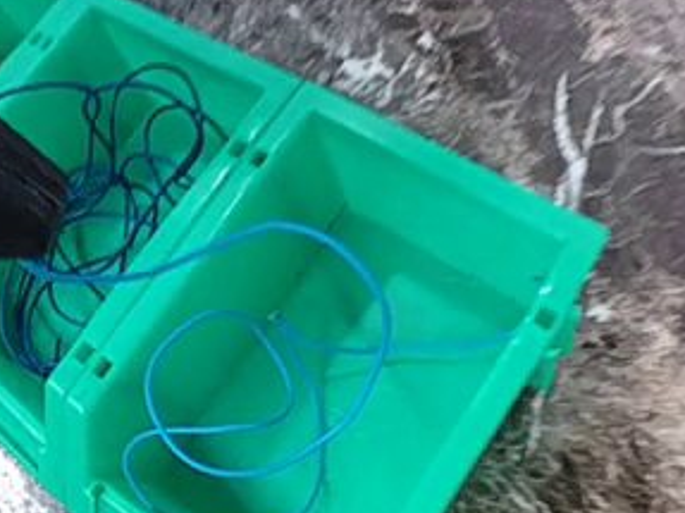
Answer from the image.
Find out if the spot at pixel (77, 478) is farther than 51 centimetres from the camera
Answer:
No
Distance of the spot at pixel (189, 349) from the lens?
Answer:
29.2 centimetres
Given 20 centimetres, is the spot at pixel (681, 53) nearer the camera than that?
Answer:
No
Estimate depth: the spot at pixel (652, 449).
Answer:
29.0 centimetres
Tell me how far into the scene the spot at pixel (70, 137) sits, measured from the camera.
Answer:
35.3 centimetres
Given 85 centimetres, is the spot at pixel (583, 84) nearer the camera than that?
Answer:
Yes
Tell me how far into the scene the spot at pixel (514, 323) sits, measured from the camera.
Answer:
31.8 centimetres
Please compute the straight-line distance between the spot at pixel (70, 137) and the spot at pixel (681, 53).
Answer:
28.5 centimetres
